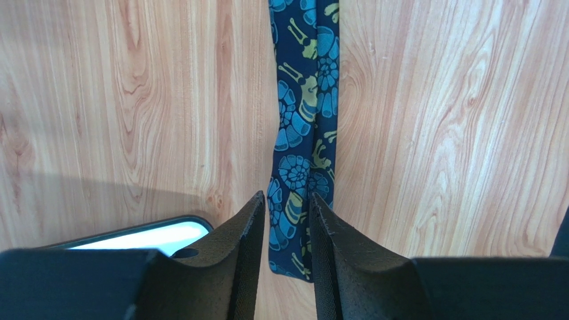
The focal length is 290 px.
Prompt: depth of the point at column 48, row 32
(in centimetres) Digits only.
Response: 29.1

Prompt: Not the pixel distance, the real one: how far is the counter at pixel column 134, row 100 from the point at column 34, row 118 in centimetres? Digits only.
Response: 15.0

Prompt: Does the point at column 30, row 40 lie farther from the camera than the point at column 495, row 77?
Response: Yes.

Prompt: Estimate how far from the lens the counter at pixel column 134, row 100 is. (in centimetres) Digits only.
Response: 28.2

